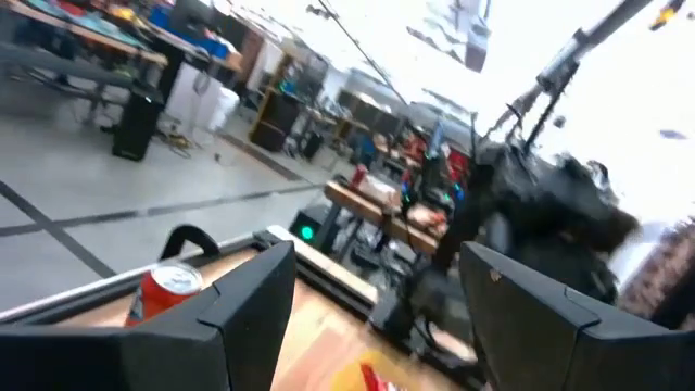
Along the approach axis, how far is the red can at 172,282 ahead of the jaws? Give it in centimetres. The approach depth from the fingertips to the red can at 172,282 is about 23.1 centimetres.
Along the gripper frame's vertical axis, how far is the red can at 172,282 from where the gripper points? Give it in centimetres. The up/down offset of the red can at 172,282 from the tool axis, in the tool frame, is 16.2 centimetres down.
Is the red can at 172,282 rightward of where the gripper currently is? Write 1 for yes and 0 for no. 0
